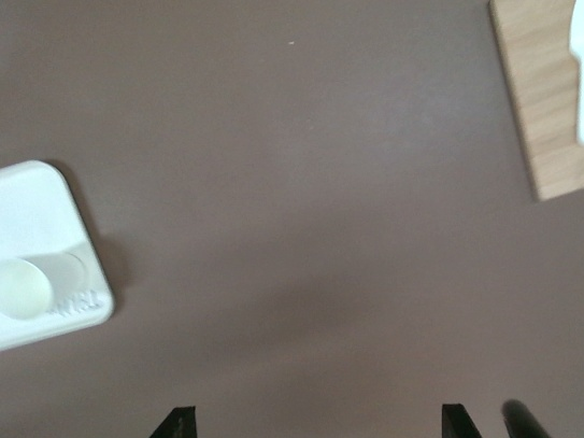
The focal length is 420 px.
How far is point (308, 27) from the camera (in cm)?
48.2
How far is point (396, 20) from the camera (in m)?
0.478
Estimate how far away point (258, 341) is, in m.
0.569
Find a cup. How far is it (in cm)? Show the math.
Location: (37, 282)
Opposite edges: (40, 256), (44, 311)
Span in pixels = √((44 − 40)² + (311 − 256)²) = 55 px
Actual span ≈ 6.6 cm
Depth = focal length × actual span ÷ span in pixels = 420 × 6.6 ÷ 55 = 50.4 cm
